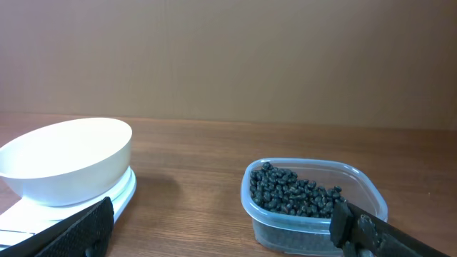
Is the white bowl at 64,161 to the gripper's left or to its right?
left

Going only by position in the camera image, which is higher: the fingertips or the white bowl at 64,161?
the white bowl at 64,161

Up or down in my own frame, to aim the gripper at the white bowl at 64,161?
down

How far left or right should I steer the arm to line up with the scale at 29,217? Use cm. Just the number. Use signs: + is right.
-25.9

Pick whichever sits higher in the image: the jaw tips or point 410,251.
the jaw tips

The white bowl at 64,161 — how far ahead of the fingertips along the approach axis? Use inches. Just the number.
9.5

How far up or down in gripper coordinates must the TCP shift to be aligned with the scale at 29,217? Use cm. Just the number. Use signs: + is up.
-16.1

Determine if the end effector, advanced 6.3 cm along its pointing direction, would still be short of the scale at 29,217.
yep

